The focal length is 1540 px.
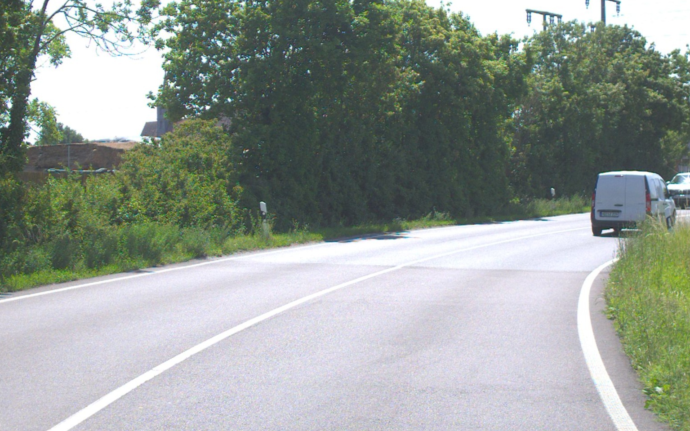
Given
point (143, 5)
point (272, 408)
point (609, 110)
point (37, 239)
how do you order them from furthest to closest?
point (609, 110) → point (143, 5) → point (37, 239) → point (272, 408)

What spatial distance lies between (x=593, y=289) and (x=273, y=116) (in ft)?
69.5

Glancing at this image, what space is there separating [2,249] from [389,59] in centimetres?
2095

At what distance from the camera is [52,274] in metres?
21.7

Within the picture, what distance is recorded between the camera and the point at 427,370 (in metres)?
12.8

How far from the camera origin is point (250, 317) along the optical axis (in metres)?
17.2

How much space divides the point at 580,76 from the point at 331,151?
25.5m

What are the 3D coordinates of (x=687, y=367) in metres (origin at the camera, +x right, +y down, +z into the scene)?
(2.41, 1.07, 10.92)

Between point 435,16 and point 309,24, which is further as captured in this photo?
point 435,16

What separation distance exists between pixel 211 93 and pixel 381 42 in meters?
4.88

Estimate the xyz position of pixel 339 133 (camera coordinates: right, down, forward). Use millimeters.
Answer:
(-175, -2384, 44947)

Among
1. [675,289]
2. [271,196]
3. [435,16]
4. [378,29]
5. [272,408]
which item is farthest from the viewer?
[435,16]

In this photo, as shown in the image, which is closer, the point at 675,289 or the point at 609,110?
the point at 675,289

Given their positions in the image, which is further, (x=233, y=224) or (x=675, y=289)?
(x=233, y=224)

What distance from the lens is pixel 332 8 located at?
4039cm

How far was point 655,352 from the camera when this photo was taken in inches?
511

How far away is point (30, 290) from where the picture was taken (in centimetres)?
2043

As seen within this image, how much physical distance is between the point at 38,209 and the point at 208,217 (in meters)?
7.25

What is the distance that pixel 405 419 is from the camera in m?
10.2

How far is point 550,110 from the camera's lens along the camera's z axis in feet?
219

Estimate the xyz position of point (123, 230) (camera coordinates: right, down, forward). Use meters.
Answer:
(-4.37, 0.30, 30.34)

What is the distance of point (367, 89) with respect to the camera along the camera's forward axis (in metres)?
46.7

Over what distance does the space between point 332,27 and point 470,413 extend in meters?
31.3
